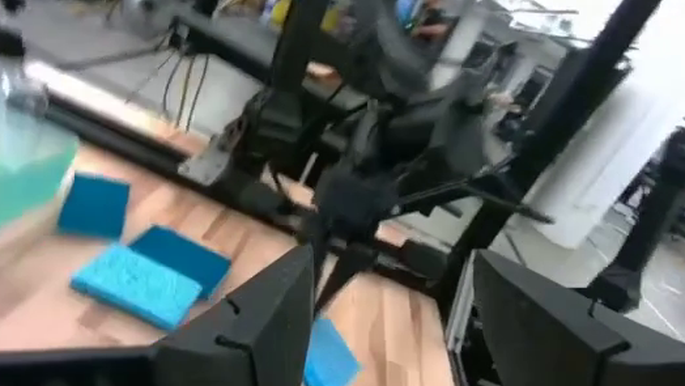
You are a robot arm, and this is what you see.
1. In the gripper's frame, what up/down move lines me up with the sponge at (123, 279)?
16.7 cm down.
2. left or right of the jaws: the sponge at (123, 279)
Left.
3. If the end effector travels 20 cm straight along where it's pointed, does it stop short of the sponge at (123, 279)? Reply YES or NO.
YES.
